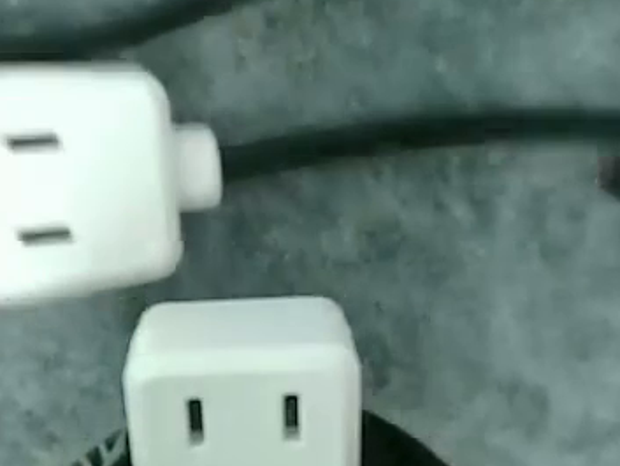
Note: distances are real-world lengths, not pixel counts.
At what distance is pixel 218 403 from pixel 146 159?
0.111ft

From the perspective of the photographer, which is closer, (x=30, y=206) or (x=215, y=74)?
(x=30, y=206)

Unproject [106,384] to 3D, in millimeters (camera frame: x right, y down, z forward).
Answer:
(-33, 25, 127)

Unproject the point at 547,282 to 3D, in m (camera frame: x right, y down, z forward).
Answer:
(0.041, 0.009, 0.140)

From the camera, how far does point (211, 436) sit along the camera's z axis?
10.0cm

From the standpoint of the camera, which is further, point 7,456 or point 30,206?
point 7,456

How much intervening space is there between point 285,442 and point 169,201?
0.04 m

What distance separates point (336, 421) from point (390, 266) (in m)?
0.04

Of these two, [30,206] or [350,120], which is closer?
[30,206]

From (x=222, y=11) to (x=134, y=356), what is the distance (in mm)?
55

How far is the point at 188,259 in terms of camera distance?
0.13 m

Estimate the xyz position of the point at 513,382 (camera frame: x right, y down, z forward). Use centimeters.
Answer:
(3.6, 2.6, 14.1)

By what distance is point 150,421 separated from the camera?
0.325 feet

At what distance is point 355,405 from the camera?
102mm

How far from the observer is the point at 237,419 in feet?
0.33

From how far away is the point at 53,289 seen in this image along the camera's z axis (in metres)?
0.10

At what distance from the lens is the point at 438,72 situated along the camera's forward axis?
13.1cm

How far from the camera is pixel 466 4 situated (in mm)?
131

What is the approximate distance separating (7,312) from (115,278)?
0.088 feet

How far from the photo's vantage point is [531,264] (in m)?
0.14
